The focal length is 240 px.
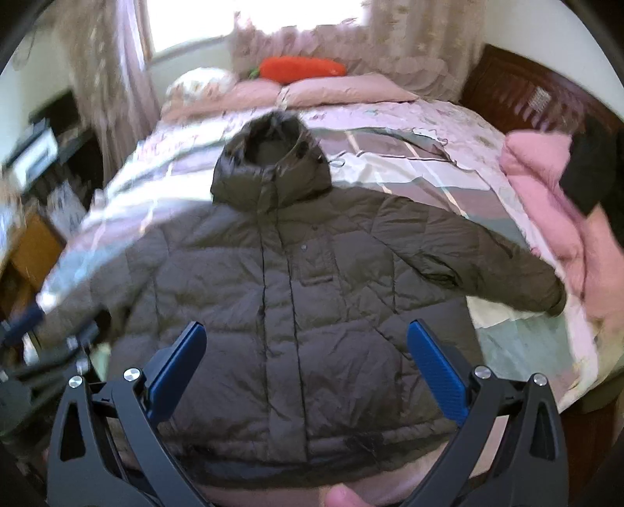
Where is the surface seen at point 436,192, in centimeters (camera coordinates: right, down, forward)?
(33.5, -16.6, 54.9)

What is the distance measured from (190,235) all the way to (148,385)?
1.419ft

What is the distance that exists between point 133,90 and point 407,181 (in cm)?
169.6

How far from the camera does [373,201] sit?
1.630 feet

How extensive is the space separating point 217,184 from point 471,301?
562 millimetres

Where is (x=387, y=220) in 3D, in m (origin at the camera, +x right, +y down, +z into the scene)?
(0.160, -0.070, 0.463)

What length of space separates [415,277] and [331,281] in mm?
146

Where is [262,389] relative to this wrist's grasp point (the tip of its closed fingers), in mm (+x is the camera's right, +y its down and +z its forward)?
(-60, 135, 143)

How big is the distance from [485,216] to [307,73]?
1171 mm

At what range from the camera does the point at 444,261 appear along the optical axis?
14.70 inches

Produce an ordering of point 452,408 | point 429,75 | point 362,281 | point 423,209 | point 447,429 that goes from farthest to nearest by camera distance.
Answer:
point 429,75 → point 423,209 → point 362,281 → point 447,429 → point 452,408

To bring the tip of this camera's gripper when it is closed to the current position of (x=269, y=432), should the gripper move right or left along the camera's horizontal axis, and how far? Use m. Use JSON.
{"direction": "left", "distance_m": 0.048}

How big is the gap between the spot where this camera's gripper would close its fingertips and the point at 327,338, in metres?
0.212

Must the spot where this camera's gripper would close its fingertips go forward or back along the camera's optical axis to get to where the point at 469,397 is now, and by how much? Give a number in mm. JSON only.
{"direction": "back", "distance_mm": 70}

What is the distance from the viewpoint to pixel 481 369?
6.5 cm

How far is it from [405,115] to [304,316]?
1.043 m

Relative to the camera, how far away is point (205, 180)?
594 millimetres

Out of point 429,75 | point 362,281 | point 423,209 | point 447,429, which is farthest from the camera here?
point 429,75

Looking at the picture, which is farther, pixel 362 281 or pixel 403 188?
pixel 403 188

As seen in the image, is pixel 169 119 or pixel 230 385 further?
pixel 169 119

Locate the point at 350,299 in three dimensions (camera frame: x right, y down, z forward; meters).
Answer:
(0.065, 0.068, 0.368)

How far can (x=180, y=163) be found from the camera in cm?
67.6

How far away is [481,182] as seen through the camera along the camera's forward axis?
1.933 feet

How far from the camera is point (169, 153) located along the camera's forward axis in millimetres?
743

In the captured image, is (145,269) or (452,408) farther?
(145,269)

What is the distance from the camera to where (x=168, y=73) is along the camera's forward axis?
1.029 m

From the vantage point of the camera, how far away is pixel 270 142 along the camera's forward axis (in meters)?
0.610
